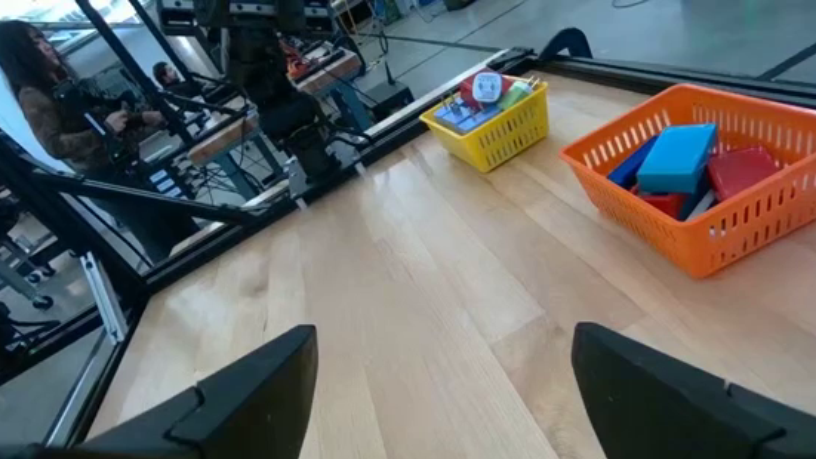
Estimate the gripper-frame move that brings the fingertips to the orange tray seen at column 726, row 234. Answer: 17.2 cm right, 2.4 cm down, 16.4 cm forward
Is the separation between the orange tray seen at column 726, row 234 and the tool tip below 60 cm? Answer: yep
